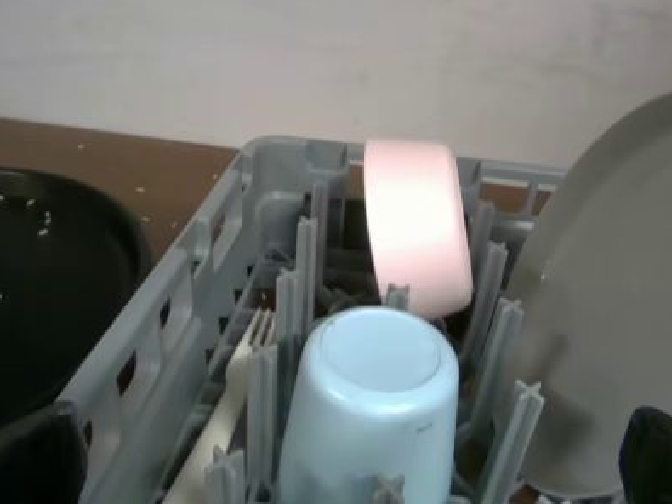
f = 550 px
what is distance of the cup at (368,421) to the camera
7.3 in

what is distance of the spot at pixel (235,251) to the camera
14.4 in

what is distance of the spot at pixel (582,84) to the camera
21.4 in

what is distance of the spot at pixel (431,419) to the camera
7.5 in

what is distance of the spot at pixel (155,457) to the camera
9.9 in

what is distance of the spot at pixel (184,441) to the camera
11.0 in

